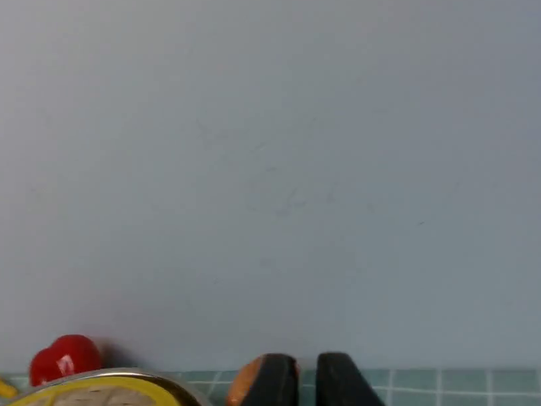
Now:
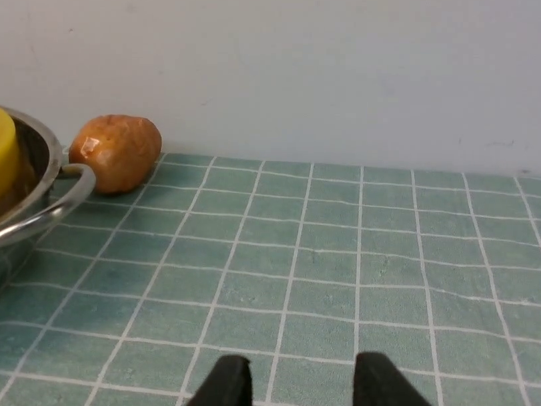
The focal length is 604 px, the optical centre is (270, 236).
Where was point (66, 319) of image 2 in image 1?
out of view
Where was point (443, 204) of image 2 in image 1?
out of view
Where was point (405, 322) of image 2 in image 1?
out of view
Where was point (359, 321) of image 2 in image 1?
out of view
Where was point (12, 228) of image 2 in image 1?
out of view
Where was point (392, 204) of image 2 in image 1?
out of view
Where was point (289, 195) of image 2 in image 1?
out of view
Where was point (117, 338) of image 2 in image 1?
out of view
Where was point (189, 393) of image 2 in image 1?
out of view
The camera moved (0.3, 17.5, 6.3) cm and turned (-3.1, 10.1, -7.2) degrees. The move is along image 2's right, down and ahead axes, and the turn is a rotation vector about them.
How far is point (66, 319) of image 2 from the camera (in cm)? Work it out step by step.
Match in image 1: out of view, so can't triangulate
Estimated depth ≈ 36.0 cm
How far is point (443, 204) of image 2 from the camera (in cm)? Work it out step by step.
Match in image 1: out of view, so can't triangulate
Estimated depth ≈ 49.1 cm
